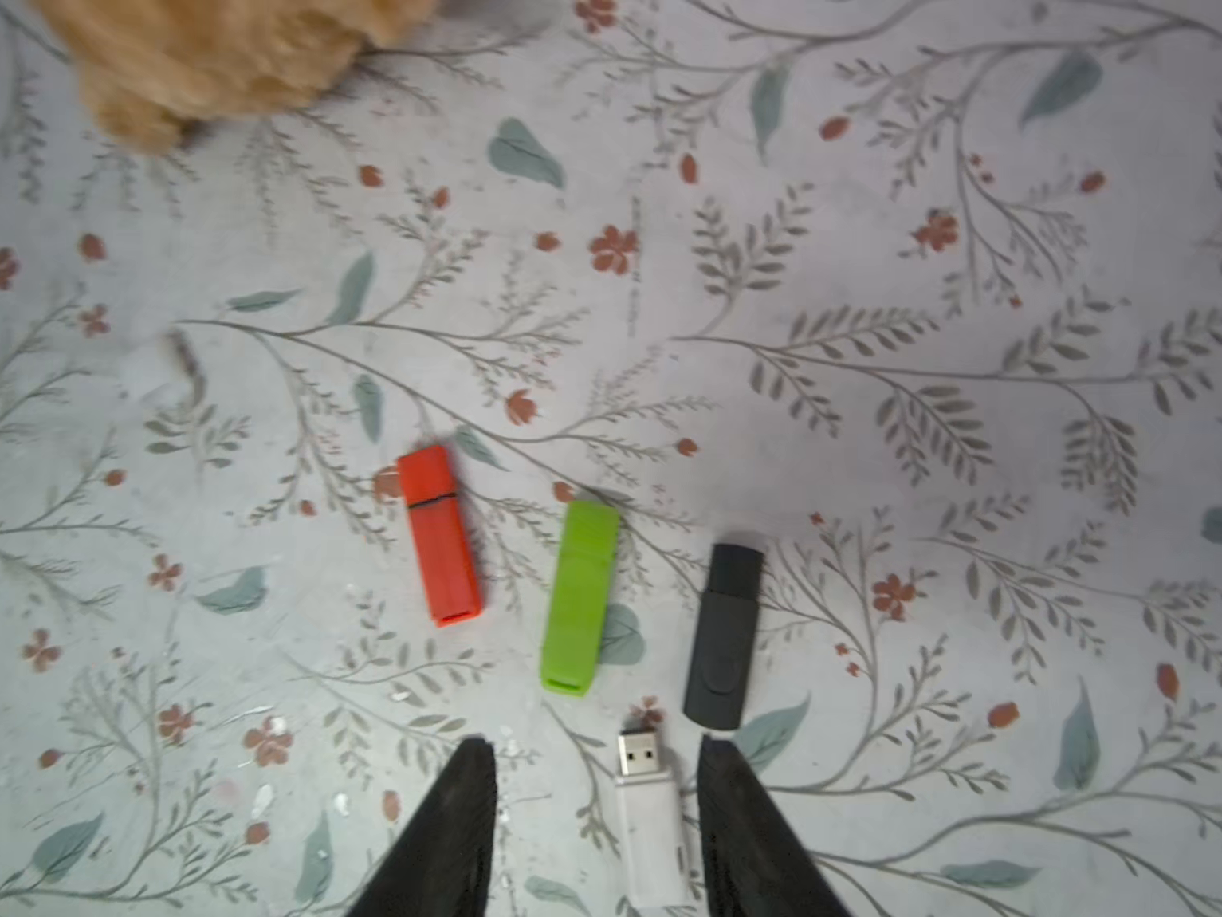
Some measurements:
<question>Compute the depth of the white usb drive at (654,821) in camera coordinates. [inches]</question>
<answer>Approximately 6.7 in</answer>
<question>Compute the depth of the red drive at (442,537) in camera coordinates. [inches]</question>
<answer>Approximately 7.1 in</answer>
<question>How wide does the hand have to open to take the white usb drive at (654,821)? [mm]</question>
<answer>Approximately 20 mm</answer>
